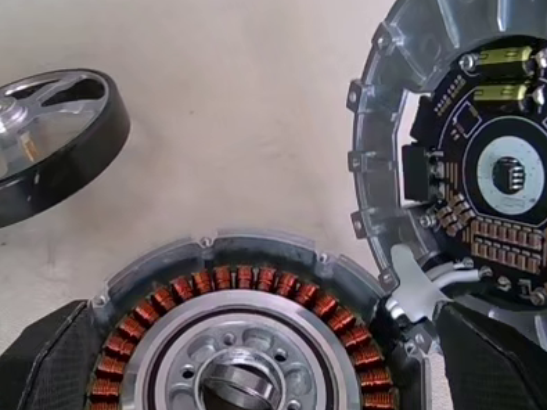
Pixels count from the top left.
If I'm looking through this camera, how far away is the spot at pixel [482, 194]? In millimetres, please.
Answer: Somewhere near 116 millimetres.
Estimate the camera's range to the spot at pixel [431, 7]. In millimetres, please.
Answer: 114 millimetres, roughly.
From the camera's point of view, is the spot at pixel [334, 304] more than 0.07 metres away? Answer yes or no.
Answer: yes
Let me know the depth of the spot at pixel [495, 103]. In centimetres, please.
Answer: I'd estimate 10.8 centimetres.
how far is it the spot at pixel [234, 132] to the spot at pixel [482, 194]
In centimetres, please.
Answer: approx 13.3 centimetres
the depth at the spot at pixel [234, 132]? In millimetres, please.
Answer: 232 millimetres or so.
